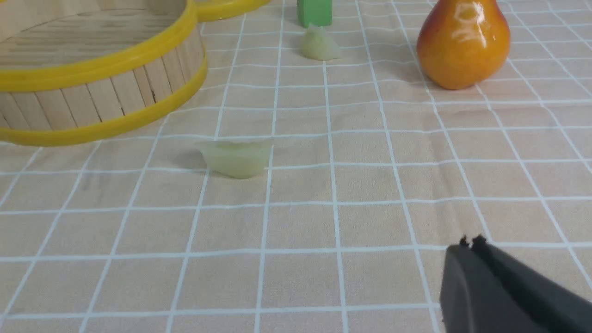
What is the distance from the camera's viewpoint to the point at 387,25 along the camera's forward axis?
1.702ft

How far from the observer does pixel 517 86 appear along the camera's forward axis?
15.97 inches

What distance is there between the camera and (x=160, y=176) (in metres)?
0.33

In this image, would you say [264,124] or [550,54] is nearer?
[264,124]

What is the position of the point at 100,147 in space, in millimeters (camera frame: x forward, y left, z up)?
(358, 174, 23)

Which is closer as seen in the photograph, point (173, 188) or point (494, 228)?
point (494, 228)

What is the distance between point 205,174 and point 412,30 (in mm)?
322

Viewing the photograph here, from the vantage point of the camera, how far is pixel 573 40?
47.4cm

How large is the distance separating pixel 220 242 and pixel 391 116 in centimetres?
19.1

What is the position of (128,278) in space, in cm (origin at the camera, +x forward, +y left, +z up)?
(26.0, 10.9, -6.4)

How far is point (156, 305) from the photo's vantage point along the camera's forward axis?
0.806 ft

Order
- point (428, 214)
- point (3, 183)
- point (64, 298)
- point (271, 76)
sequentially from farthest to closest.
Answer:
point (271, 76) → point (3, 183) → point (428, 214) → point (64, 298)

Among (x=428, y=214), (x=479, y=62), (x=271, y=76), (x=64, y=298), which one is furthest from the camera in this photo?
(x=271, y=76)

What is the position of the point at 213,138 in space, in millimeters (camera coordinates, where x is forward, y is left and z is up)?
(361, 79, 31)

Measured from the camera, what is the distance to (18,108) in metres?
0.34

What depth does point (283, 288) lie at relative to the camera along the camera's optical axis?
0.821 ft

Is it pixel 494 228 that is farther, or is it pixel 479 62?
pixel 479 62

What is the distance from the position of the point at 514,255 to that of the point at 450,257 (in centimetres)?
18.8

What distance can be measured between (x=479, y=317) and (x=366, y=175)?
0.800ft

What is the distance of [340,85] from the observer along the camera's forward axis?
0.42 meters

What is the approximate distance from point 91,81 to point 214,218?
154 mm

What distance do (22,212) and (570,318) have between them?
340 millimetres

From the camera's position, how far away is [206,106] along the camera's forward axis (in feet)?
1.30
